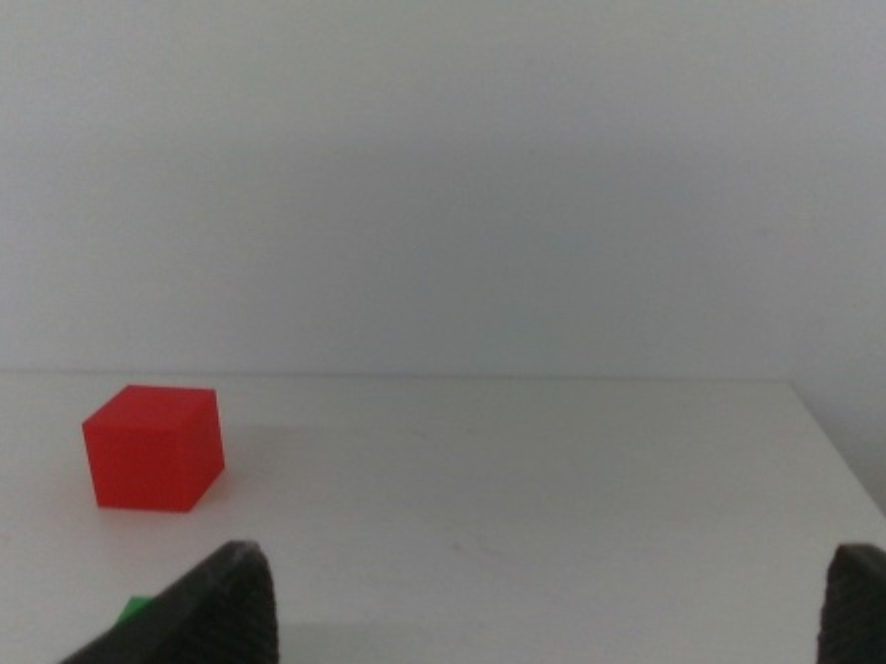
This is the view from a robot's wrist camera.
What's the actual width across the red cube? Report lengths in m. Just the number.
0.07

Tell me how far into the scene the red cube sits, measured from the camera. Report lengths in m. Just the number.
0.49

